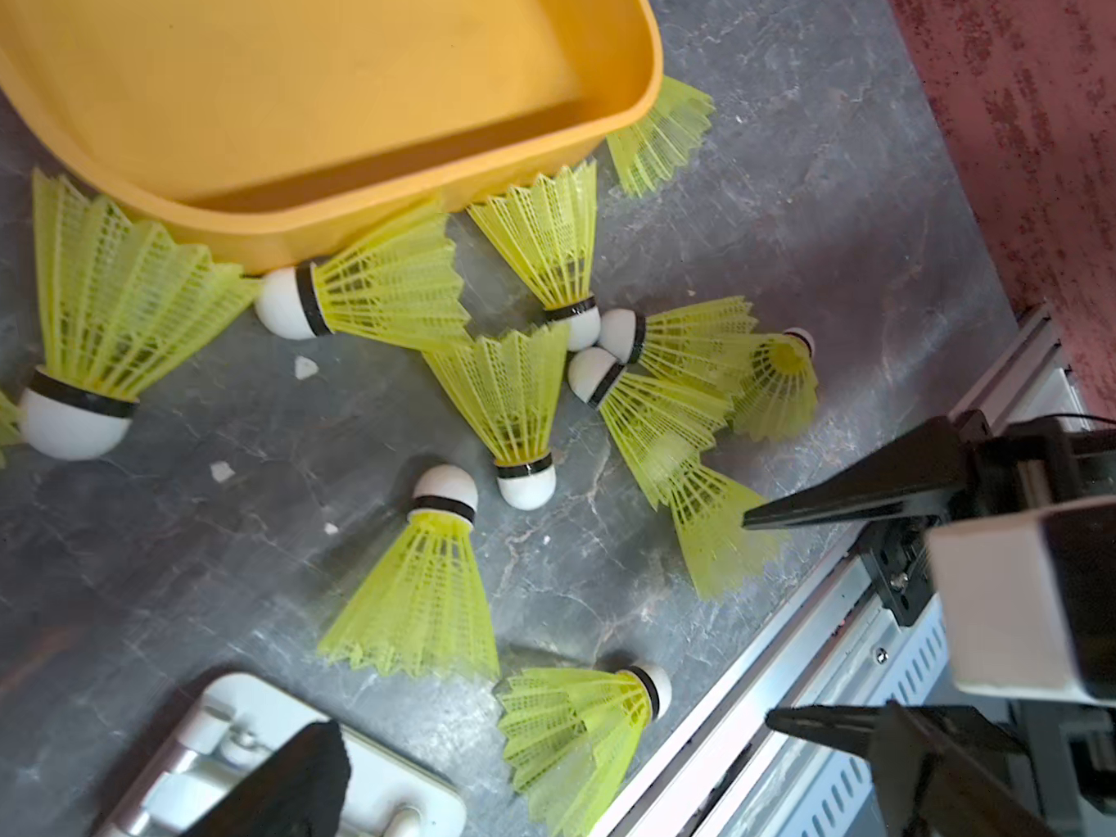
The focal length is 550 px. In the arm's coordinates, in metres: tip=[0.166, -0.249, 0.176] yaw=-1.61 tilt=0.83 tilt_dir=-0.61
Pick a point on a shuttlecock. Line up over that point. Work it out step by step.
Shuttlecock: pixel (140, 297)
Where the gripper would land: (437, 645)
Gap right in the image ≈ -0.096 m
Gap up in the image ≈ 0.103 m
Image right, in the arm's axes = (cos(yaw), sin(yaw)) = (cos(-1.61), sin(-1.61)) = (-0.039, -0.999)
Image up, in the arm's axes = (-sin(yaw), cos(yaw)) = (0.999, -0.039)
Move = gap right · image right + gap up · image up = -0.096 · (-0.039, -0.999) + 0.103 · (0.999, -0.039) = (0.107, 0.092) m
Goal = tip + move = (0.166, -0.249) + (0.107, 0.092) = (0.273, -0.157) m
Distance to move = √(0.107² + 0.092²) = 0.141 m
Lined up before moving (within 0.02 m)? 0.141 ≥ 0.02, so no
